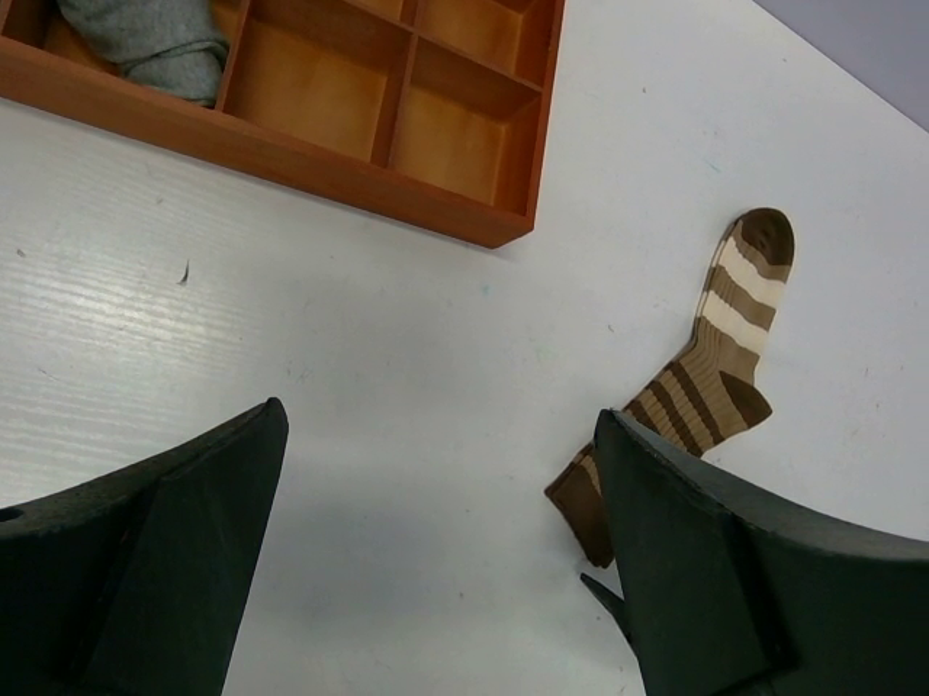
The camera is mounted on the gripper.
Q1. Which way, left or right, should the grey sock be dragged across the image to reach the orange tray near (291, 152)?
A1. right

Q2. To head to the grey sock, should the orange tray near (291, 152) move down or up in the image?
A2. up

